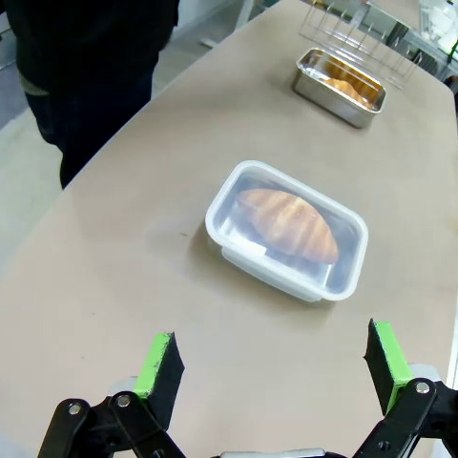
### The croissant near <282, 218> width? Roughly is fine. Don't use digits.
Seven centimetres.

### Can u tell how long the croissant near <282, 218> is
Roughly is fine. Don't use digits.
Fourteen centimetres.

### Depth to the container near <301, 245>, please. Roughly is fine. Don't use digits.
Forty-two centimetres.

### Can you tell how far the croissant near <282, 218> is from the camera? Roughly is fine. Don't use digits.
Forty-two centimetres.

